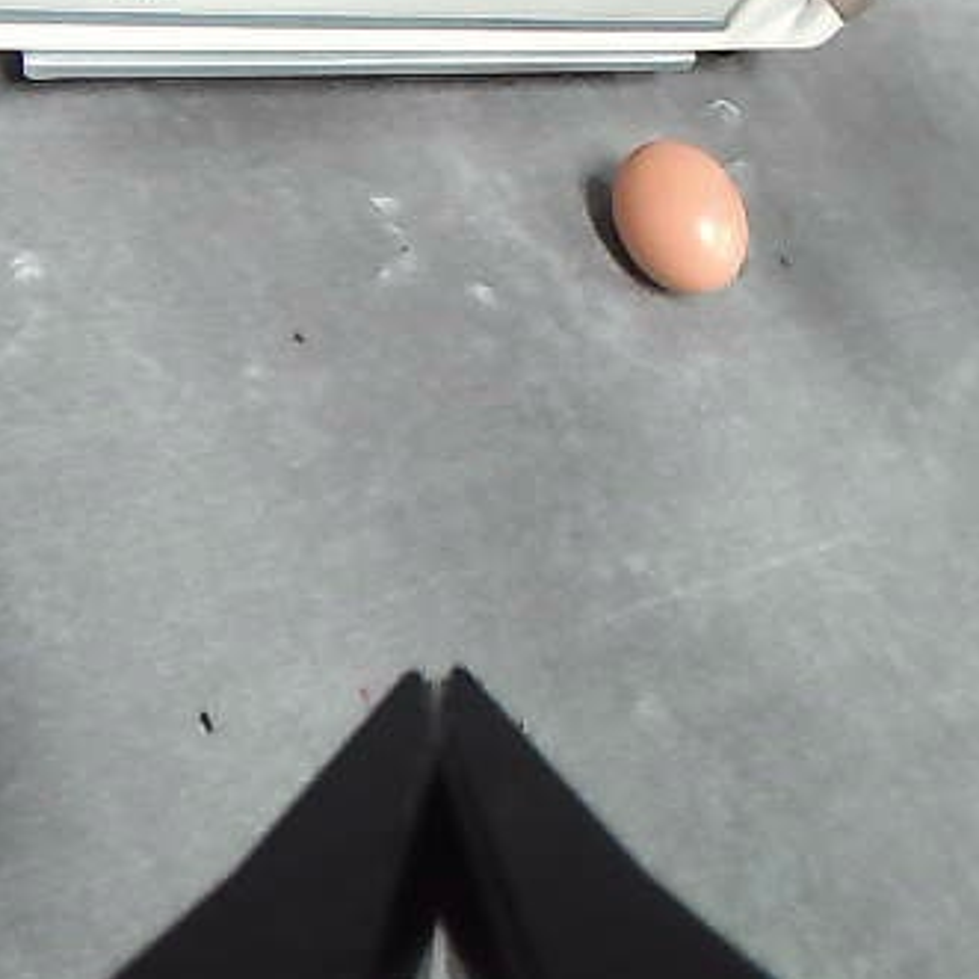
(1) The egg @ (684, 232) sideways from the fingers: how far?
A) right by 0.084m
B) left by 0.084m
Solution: A
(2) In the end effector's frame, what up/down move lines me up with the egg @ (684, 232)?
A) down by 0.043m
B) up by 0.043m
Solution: A
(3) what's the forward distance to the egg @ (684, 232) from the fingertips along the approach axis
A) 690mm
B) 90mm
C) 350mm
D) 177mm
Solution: C
